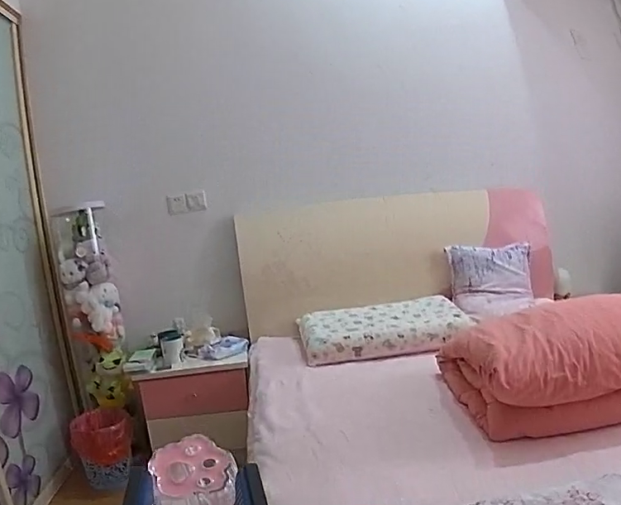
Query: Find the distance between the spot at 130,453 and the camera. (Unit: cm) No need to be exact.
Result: 188cm.
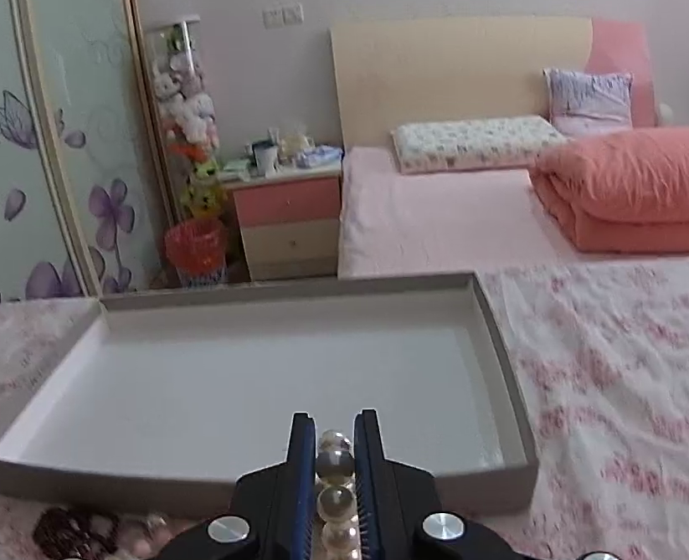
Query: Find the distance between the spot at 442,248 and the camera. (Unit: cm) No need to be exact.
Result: 126cm.
